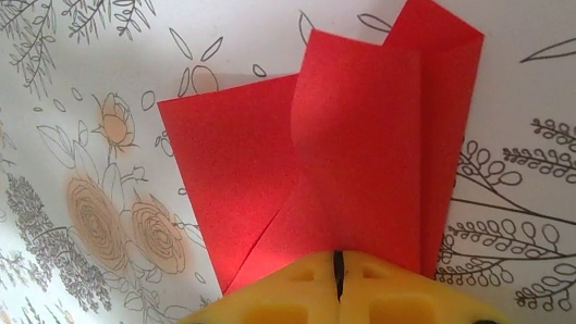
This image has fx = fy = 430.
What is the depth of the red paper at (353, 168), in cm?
8.5
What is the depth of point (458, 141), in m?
0.070
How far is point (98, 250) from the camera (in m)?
0.168
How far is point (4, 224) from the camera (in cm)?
22.7
